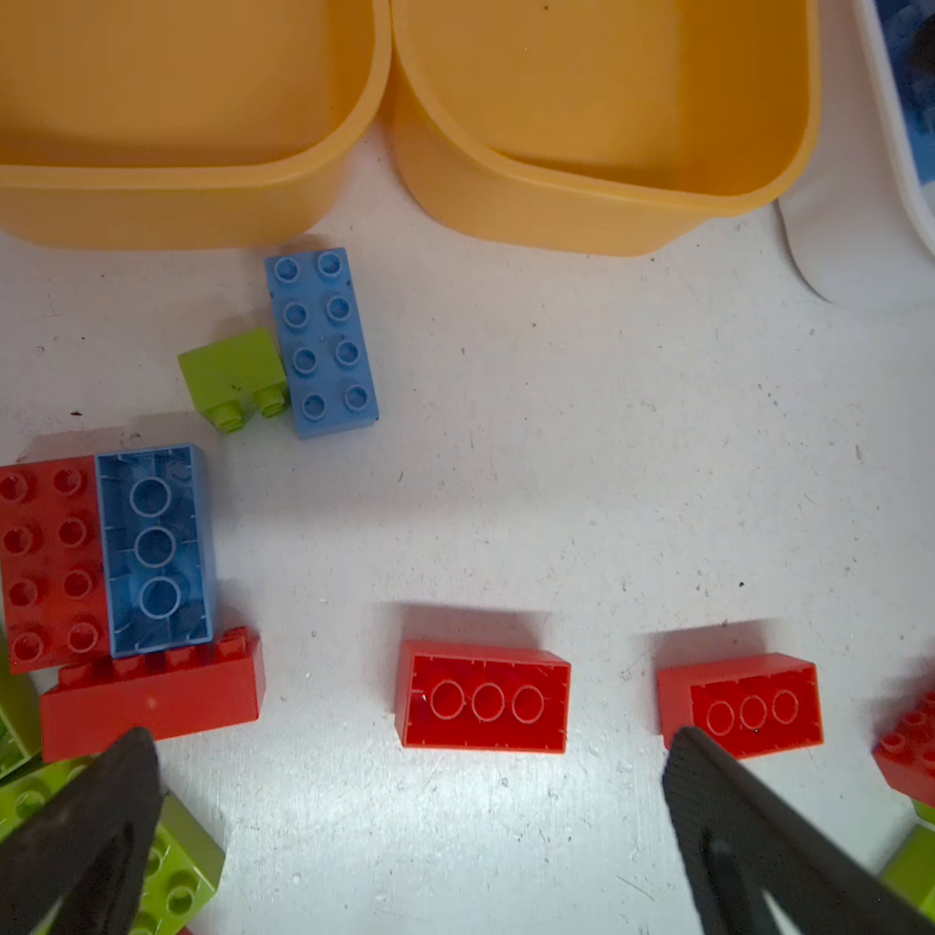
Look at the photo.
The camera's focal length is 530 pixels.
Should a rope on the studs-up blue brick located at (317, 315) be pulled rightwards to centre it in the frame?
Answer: yes
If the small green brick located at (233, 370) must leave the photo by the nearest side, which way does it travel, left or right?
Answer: left
